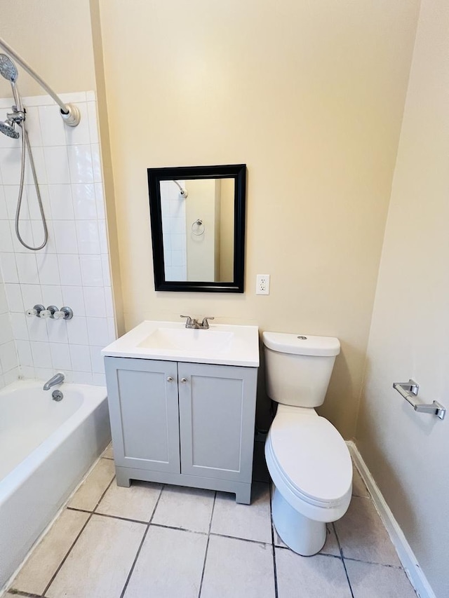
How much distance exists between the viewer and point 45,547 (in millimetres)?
1098

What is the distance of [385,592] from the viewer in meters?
0.96

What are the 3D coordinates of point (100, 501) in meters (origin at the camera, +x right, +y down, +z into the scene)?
(-0.65, 1.07, 1.30)

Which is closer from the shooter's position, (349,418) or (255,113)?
(255,113)

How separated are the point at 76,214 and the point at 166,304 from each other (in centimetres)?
74

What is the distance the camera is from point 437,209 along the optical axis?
0.99 meters

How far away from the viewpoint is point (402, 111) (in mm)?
1208

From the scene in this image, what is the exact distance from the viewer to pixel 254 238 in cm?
144

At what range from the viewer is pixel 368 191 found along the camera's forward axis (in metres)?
1.30

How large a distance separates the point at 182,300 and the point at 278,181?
902mm

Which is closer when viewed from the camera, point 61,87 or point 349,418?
point 61,87

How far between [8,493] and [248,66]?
2.22 m

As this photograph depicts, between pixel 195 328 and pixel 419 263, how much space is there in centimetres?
117

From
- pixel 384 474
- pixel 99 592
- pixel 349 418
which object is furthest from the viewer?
pixel 349 418

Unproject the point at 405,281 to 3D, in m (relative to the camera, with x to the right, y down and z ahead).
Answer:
(0.85, -0.08, 1.17)

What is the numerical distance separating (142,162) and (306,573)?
214cm

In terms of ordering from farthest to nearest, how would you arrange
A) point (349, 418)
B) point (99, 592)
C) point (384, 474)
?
point (349, 418)
point (384, 474)
point (99, 592)

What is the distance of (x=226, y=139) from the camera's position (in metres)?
1.35

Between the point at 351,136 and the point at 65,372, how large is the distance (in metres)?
2.25

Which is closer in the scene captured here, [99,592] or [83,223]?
[99,592]

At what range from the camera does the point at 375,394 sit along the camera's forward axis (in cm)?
139

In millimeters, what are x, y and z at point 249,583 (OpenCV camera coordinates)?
(99, 1131, 982)

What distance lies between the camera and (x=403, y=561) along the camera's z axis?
1046 mm
